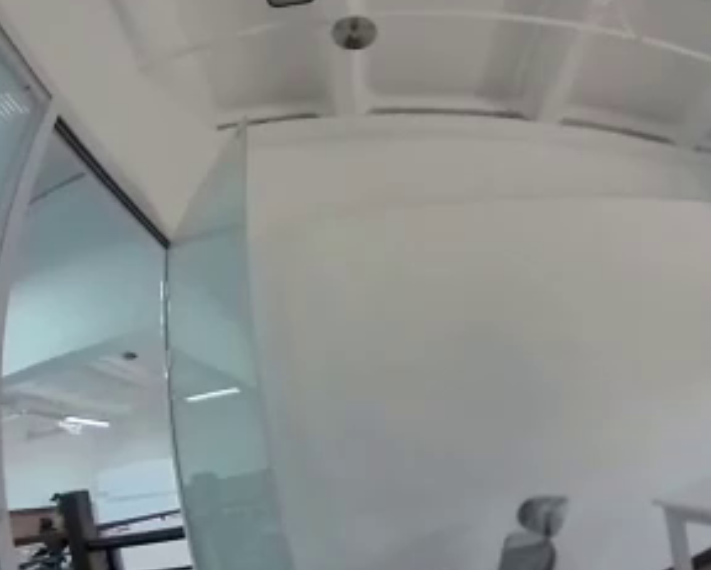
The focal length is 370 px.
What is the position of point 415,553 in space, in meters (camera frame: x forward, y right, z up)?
(1.276, 0.215, -1.119)

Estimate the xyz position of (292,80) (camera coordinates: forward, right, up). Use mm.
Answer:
(2523, -445, 1369)

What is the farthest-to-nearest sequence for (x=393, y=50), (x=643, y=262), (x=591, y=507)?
1. (x=393, y=50)
2. (x=643, y=262)
3. (x=591, y=507)

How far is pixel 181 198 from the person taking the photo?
1864mm

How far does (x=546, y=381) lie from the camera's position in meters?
1.557

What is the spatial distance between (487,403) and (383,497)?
63.5 cm

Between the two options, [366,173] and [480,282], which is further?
[366,173]

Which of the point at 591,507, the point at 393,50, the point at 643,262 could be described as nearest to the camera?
the point at 591,507

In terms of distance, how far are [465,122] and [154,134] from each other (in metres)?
1.826

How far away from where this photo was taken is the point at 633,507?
4.019 feet

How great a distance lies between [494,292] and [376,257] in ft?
2.030

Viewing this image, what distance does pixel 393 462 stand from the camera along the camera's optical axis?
4.819ft

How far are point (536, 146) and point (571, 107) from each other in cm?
54.4

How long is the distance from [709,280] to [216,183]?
8.794 ft

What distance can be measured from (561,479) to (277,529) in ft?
4.341

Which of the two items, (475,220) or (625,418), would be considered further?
(475,220)

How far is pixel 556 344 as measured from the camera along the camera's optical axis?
1.633 m

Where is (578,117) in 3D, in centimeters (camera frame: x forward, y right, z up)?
(248.8, 156.6, 135.0)

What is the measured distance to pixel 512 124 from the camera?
2.452 meters

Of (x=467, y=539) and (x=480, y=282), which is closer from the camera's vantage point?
(x=467, y=539)

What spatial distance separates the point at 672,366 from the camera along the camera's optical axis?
1.517 meters

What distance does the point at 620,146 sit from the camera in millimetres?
2434

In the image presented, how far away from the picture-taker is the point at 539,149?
2.404 meters
